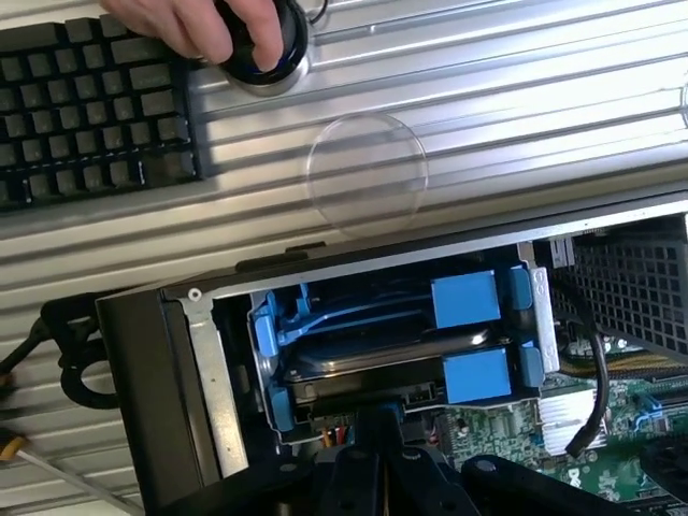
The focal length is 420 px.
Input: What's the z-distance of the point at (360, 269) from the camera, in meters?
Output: Around 0.159 m.
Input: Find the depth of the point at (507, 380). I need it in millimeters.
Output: Around 175 mm.
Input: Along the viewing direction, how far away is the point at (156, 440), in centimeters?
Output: It's roughly 16.2 cm from the lens.
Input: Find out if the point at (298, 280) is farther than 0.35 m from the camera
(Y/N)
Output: N.
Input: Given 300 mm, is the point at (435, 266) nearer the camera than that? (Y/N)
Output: Y.
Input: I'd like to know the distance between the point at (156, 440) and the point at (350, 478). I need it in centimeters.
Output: Approximately 10.5 cm.
